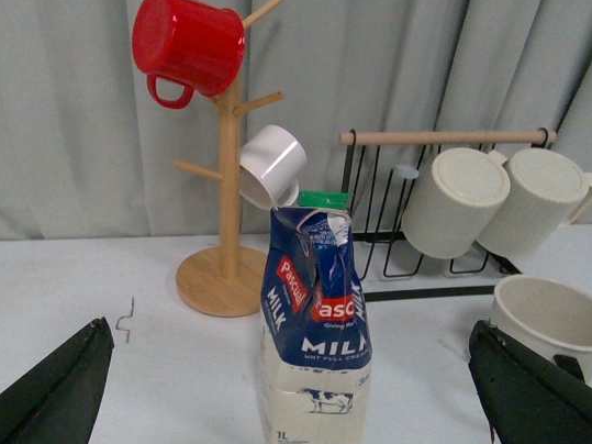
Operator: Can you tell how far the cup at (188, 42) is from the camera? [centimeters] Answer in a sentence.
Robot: The estimated depth of the cup at (188, 42) from the camera is 33.6 centimetres.
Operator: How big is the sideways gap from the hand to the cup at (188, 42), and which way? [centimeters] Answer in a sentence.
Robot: The off-center distance of the cup at (188, 42) from the gripper centerline is 5.0 centimetres to the left.
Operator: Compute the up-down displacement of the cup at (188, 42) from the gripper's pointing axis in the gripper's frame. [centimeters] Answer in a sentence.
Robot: In the gripper's frame, the cup at (188, 42)'s up/down displacement from the approach line is 2.7 centimetres up.
